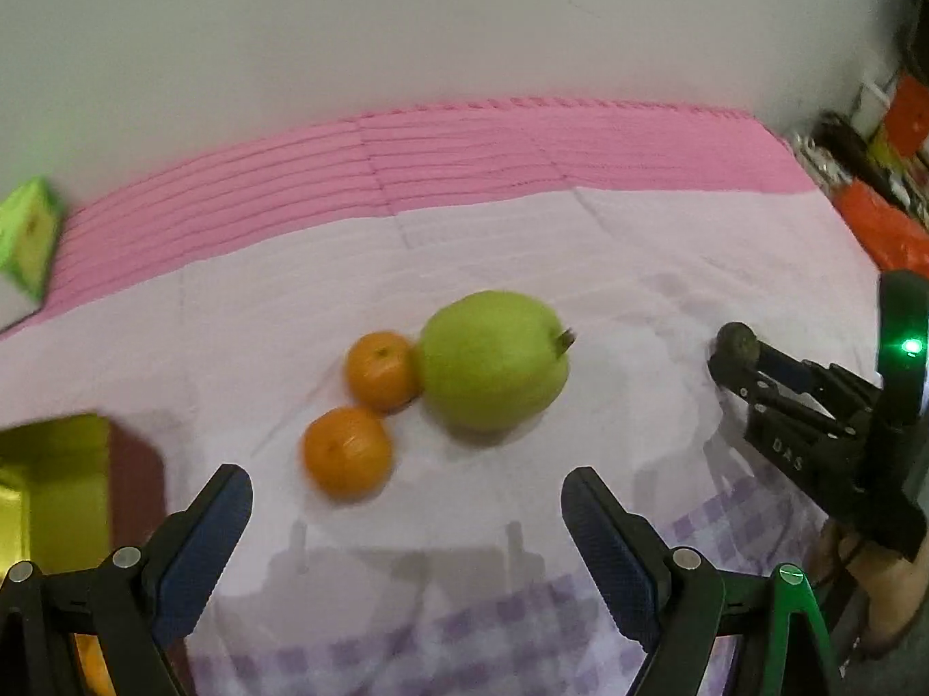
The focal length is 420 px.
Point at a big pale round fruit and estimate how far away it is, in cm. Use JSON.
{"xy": [492, 354], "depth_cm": 15.7}
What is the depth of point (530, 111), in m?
0.347
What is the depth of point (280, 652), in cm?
14.7
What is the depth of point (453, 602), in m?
0.161
